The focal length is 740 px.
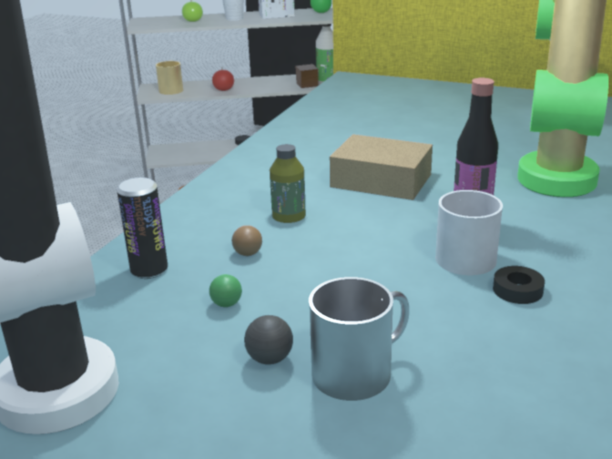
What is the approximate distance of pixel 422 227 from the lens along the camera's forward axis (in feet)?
3.742

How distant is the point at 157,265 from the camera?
1023 millimetres

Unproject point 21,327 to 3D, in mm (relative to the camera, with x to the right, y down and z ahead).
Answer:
(-281, 97, 733)

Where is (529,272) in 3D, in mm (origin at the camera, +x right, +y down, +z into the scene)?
(298, 58, 978)

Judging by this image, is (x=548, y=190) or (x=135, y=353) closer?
(x=135, y=353)

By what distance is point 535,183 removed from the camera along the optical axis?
122.6cm

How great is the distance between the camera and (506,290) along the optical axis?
3.107 feet

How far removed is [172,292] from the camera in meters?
0.997

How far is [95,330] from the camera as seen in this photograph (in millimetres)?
927

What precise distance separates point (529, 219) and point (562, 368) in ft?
1.218

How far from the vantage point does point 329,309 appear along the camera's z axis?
0.836 m

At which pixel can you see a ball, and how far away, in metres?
(269, 340), 0.822 metres

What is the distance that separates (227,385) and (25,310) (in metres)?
0.232

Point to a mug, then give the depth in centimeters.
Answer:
[353, 346], 76.2 centimeters

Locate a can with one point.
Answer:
[142, 228]

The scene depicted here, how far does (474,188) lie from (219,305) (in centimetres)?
40.9

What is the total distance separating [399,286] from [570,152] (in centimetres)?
42.7

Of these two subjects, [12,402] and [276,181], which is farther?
[276,181]

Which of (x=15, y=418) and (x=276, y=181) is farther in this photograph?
(x=276, y=181)

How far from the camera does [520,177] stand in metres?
1.261
